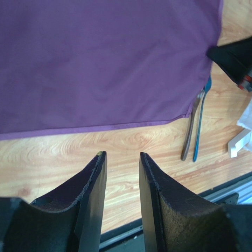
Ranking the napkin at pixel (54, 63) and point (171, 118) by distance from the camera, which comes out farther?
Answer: Point (171, 118).
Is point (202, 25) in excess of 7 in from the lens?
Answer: Yes.
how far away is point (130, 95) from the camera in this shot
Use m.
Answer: 0.351 m.
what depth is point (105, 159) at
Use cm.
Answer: 13.4 cm.
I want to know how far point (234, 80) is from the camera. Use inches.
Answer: 12.8 in.
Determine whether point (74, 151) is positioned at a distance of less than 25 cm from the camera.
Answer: No.
